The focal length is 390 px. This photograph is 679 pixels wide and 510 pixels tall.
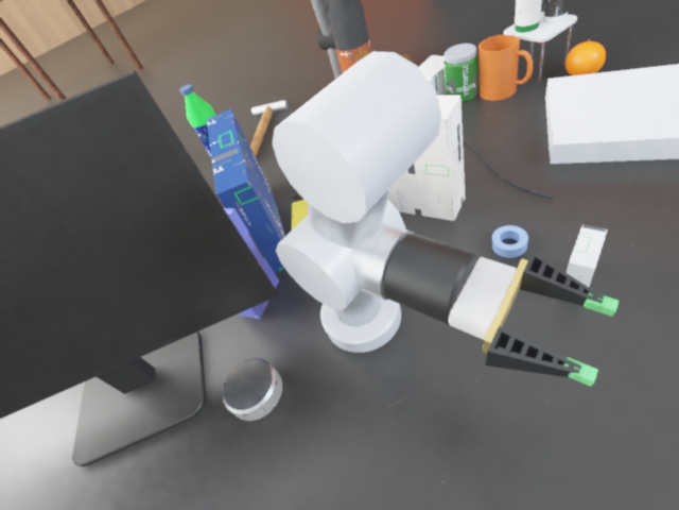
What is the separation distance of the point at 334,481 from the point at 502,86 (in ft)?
2.929

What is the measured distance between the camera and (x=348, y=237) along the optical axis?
0.362 meters

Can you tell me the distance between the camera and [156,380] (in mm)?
653

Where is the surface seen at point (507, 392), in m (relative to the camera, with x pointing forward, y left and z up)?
(0.505, -0.217, -0.177)

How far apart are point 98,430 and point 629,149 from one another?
101.0 centimetres

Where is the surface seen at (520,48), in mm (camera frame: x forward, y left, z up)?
(1081, -499, 570)

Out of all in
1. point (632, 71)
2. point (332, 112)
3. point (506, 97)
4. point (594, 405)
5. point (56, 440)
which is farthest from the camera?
point (506, 97)

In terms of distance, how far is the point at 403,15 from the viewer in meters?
1.478

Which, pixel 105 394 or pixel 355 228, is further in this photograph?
pixel 105 394

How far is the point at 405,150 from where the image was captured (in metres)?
0.297

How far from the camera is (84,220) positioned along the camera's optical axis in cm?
42.5

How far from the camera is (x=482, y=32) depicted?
3.963 feet

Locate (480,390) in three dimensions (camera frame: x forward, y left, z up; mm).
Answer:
(516, -185, -178)

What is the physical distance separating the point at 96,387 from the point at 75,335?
0.207 meters

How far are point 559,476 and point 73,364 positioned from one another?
642 mm

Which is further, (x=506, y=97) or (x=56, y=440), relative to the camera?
(x=506, y=97)

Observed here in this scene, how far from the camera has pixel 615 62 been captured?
0.919m

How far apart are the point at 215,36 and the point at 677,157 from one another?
2000 millimetres

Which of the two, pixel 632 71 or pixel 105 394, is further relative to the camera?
pixel 632 71

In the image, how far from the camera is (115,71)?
6.702 feet

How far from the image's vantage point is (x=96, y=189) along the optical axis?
1.338 ft

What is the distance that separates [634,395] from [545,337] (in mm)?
113

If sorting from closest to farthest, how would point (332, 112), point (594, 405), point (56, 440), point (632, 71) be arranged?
point (332, 112) < point (594, 405) < point (56, 440) < point (632, 71)
